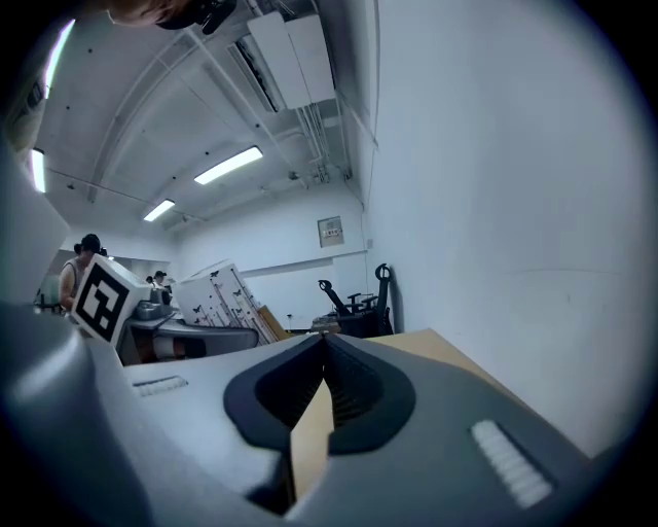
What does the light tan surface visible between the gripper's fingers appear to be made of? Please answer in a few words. It appears to be wood.
Does point 396,340 lie farther from the camera than the point at pixel 437,346? (yes/no) Yes
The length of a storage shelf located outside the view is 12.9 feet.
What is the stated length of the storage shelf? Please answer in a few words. 12.9 feet
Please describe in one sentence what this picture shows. A wide-angle view from a gripper with dark fingers shows a white-walled room with ceiling lights, a box bearing a black-and-white square marker, and people in the background.
What is the direct line distance between point 316,224 and point 396,340 in metres? About 2.56m
Which is further off, point 453,185 or point 246,180? Point 246,180
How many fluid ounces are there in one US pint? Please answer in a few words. 16 fluid ounces
What's the as-the-crow-flies distance from point 357,269 to the point at pixel 437,346 in metres? About 2.26m
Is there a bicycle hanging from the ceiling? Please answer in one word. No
